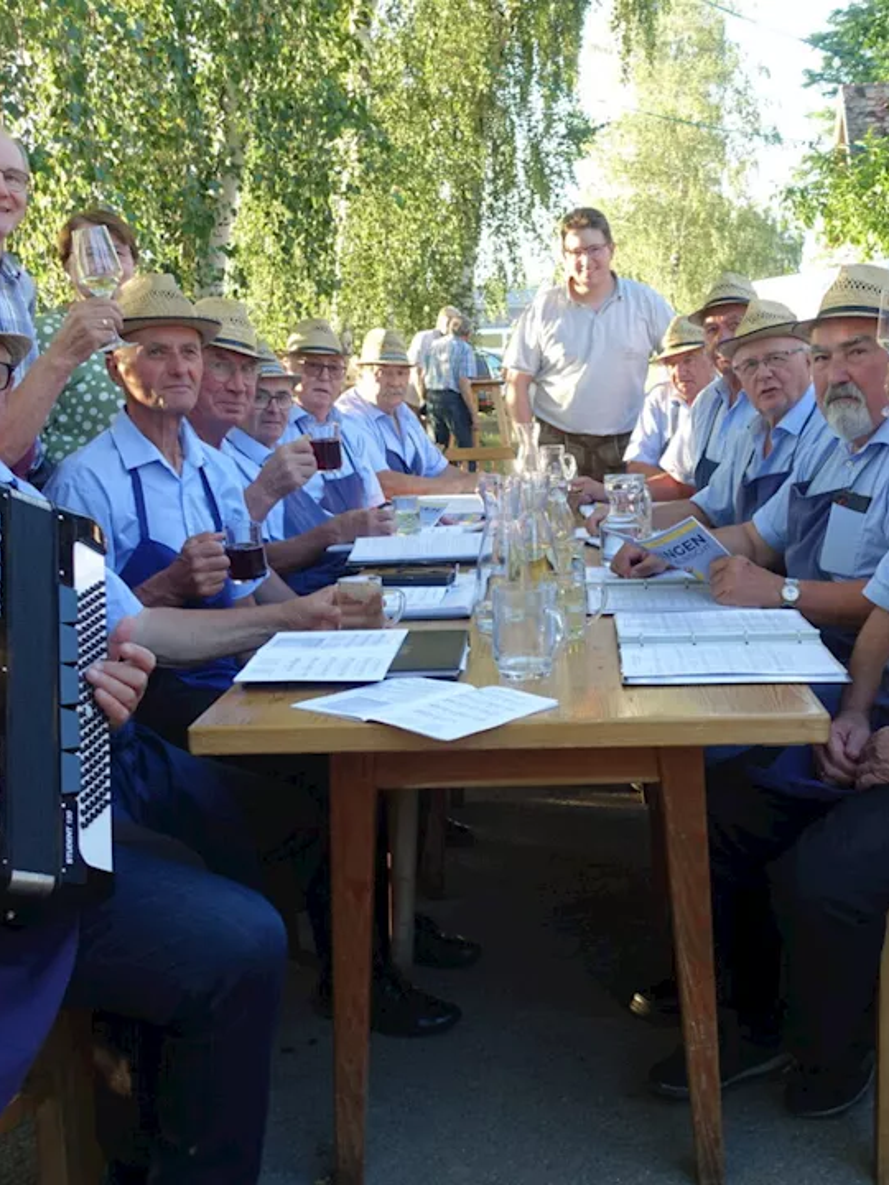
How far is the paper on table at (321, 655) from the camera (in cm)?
264.6
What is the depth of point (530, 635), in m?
2.602
